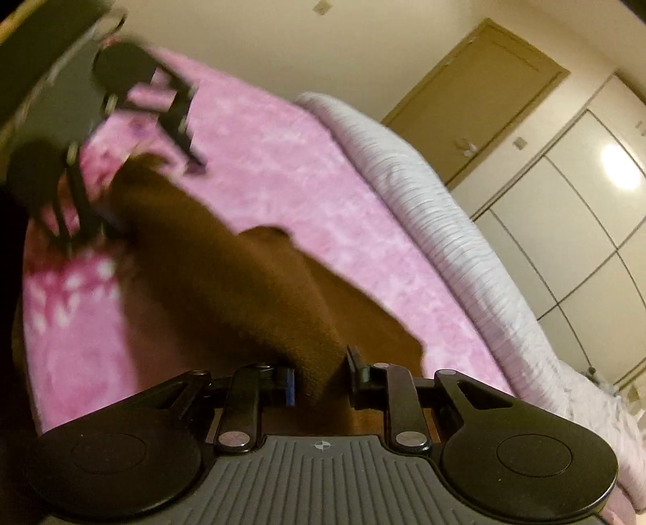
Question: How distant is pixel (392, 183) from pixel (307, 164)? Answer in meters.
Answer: 0.255

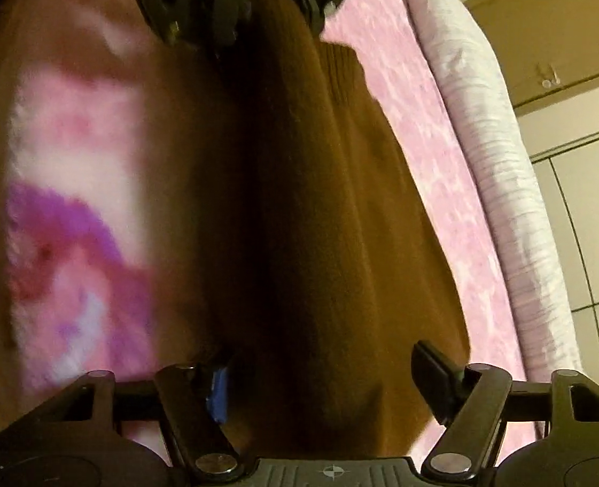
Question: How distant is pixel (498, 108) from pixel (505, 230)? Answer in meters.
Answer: 0.285

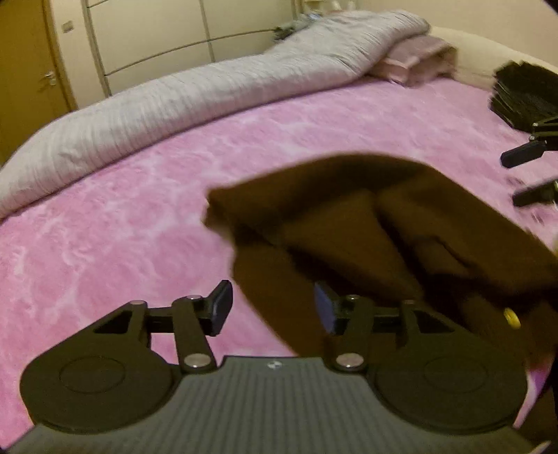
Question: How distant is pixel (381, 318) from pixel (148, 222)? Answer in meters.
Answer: 0.355

